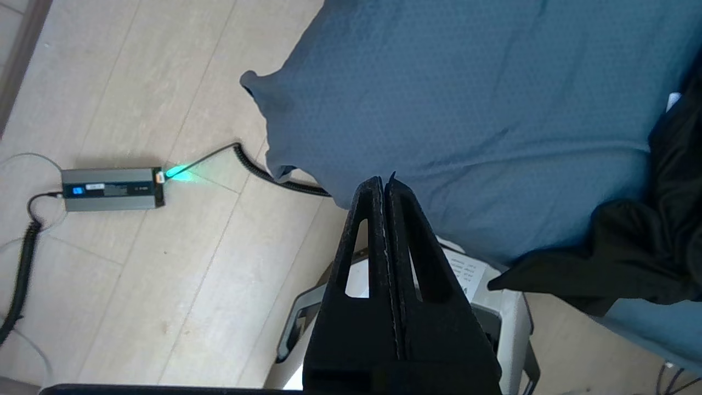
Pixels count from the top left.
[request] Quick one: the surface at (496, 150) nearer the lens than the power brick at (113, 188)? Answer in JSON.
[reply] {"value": true}
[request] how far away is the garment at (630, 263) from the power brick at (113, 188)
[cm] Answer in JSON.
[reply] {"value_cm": 108.4}
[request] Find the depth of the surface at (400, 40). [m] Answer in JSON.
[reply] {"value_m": 0.345}
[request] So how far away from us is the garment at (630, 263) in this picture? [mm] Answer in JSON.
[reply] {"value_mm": 382}
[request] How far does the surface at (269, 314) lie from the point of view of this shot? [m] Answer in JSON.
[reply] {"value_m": 1.032}
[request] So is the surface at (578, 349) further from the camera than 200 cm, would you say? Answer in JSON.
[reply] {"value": false}
